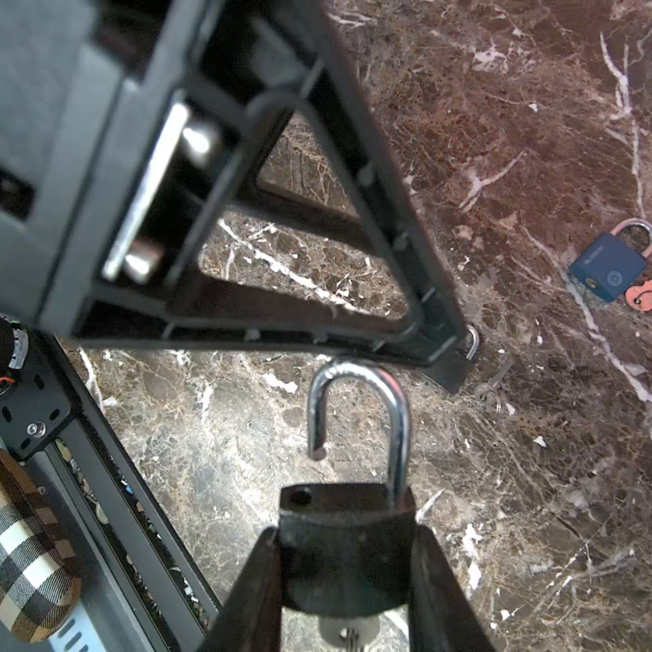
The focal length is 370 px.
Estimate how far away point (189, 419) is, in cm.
31.4
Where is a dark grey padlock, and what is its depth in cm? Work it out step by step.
Position in the image: (347, 526)
Endpoints: (296, 485), (411, 493)
Span in pixels = √((411 - 296)² + (493 - 485)²) = 115 px
True span ≈ 2.7 cm
Distance = focal length × true span / span in pixels = 370 × 2.7 / 115 = 8.7 cm
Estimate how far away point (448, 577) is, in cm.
7.1
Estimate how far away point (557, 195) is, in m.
0.30
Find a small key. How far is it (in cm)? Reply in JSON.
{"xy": [640, 295], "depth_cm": 26.9}
